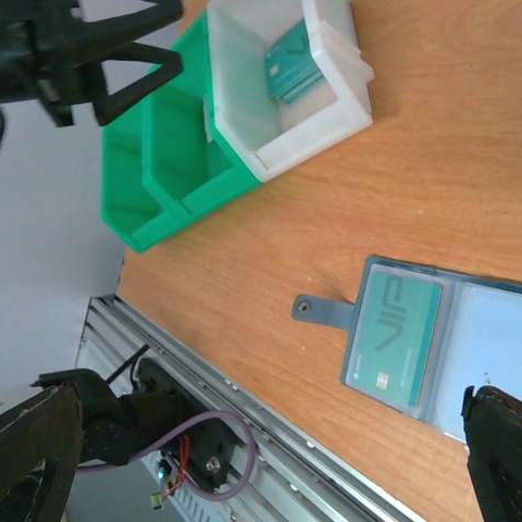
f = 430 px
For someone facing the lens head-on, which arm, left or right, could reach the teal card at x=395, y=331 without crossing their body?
Left

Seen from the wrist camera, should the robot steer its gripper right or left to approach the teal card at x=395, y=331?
Right

